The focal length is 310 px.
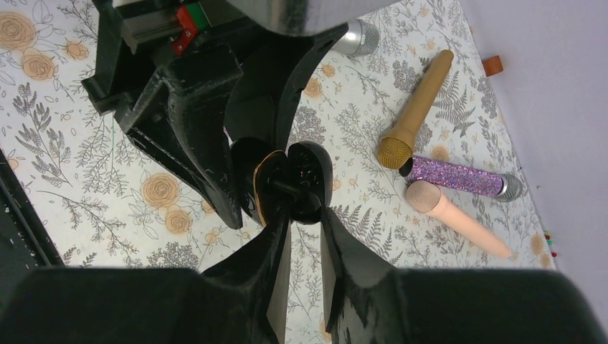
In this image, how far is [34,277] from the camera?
3.3 centimetres

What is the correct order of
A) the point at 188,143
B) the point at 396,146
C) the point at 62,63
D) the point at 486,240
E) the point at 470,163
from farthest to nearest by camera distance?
the point at 470,163, the point at 486,240, the point at 396,146, the point at 62,63, the point at 188,143

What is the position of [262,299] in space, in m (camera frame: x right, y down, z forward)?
(-0.009, 0.025, 0.061)

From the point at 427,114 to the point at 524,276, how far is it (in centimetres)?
52.6

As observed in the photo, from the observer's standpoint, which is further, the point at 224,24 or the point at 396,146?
the point at 396,146

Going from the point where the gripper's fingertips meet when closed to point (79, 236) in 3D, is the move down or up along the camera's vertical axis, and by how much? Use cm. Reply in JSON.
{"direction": "down", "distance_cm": 4.6}

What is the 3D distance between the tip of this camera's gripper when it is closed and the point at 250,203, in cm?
2.8

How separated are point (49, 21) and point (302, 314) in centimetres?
44.6

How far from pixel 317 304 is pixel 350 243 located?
0.36 meters

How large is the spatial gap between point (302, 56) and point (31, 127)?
13.50 inches

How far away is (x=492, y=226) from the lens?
0.56m

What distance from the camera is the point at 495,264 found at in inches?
21.85

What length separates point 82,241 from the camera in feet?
1.06

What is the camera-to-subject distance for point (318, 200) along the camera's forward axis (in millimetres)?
146

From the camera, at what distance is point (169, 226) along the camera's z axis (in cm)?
35.7

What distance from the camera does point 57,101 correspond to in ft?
1.06

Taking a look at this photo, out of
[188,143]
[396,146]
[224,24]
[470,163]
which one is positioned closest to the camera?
[224,24]

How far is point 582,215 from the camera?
0.56 m

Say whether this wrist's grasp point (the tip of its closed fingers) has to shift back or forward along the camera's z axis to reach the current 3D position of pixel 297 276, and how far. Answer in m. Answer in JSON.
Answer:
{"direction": "forward", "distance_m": 0.262}

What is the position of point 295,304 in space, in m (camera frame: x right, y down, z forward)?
(-0.016, 0.171, 0.408)

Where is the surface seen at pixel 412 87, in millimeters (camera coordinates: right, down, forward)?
(173, -145, 506)

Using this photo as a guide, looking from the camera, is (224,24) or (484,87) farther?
(484,87)

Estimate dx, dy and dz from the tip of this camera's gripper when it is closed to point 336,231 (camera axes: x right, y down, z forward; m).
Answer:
(0.011, 0.001, -0.042)

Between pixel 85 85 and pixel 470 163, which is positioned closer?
pixel 85 85

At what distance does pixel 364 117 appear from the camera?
1.533 feet

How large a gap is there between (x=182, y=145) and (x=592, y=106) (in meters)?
0.62

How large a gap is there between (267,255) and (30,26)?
0.40 meters
